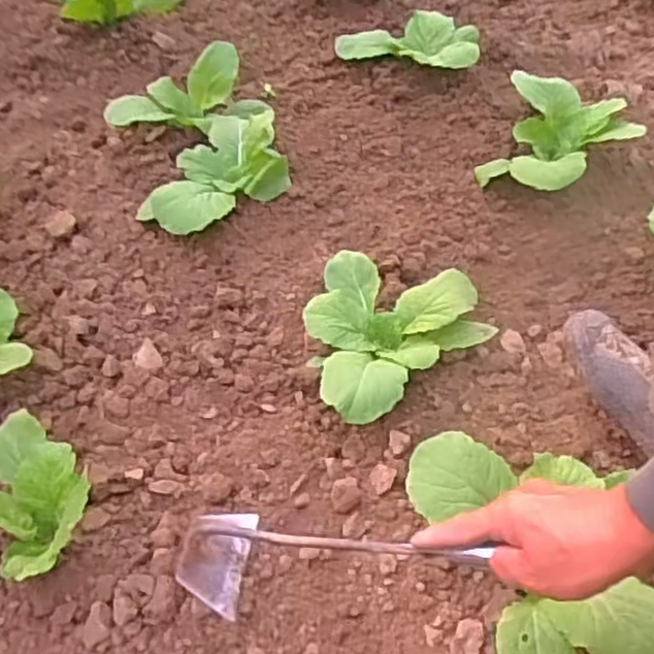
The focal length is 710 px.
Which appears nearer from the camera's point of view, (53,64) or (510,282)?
(510,282)

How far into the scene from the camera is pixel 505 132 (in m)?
0.99

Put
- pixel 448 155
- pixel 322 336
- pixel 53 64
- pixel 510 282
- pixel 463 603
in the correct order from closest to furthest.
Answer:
pixel 463 603 < pixel 322 336 < pixel 510 282 < pixel 448 155 < pixel 53 64

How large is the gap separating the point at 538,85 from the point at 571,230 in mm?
204

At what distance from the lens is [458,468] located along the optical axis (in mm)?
619

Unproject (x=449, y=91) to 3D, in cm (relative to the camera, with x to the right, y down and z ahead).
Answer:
(18.0, -34.7, 104.0)

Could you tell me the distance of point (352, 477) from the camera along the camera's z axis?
0.68 m

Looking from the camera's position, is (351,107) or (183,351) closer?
(183,351)

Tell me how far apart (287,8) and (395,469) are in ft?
2.85

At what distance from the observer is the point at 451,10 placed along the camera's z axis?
123.0 centimetres

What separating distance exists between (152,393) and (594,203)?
0.59 metres

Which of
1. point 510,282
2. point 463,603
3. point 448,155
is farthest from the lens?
point 448,155

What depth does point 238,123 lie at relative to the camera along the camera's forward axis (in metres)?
0.94

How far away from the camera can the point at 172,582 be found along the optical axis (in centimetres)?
60.6

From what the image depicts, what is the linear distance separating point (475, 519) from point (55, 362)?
1.605 feet

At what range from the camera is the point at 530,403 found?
723mm

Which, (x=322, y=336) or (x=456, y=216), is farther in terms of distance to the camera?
(x=456, y=216)

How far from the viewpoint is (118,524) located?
2.153ft

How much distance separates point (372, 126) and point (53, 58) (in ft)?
1.68

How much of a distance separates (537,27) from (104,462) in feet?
3.11

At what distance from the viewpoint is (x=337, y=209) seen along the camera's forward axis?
3.013 ft

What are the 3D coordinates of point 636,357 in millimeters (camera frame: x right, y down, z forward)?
(293, 29, 666)

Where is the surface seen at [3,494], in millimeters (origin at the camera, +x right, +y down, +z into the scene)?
(-292, 151, 645)
